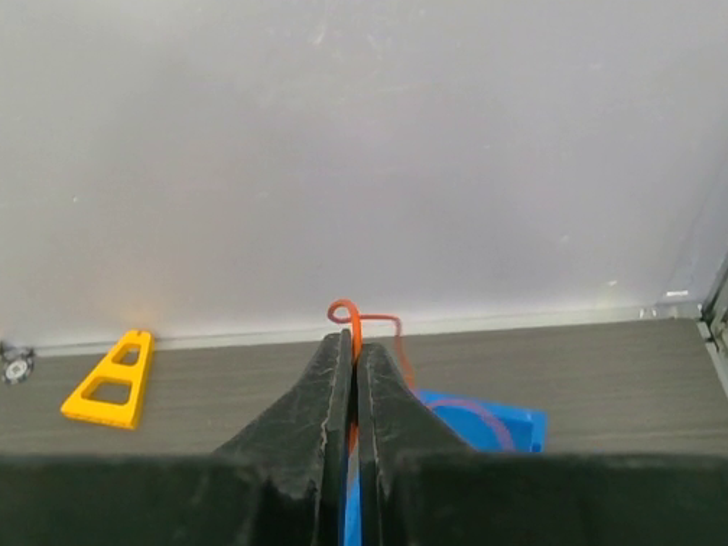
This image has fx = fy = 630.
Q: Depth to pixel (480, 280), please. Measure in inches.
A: 29.0
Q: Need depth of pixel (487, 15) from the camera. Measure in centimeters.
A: 49.5
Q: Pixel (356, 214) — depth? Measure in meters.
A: 0.659
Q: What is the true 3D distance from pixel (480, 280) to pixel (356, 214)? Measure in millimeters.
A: 179
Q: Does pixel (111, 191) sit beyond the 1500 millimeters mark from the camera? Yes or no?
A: no
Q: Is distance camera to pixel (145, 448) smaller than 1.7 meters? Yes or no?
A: yes
